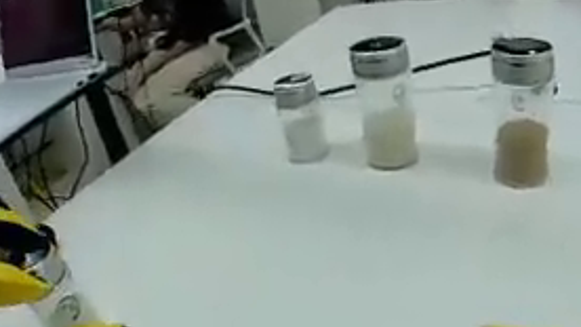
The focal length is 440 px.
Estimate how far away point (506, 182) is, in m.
0.372
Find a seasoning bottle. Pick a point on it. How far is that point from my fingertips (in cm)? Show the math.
Where the fingertips would meet: at (338, 315), depth ≈ 12.8 cm
Seasoning bottle: at (379, 60), depth ≈ 39.3 cm
Ahead = object depth - fingertip depth = 39.3 - 12.8 = 26.5 cm
Right of the fingertips ≈ 5.9 cm
Down from the fingertips ≈ -12.2 cm
Straight-line distance = √(ahead² + right² + down²) = √(26.5² + 5.9² + (-12.2)²) = 29.8 cm
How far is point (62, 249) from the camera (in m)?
0.426
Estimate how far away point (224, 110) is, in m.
0.686
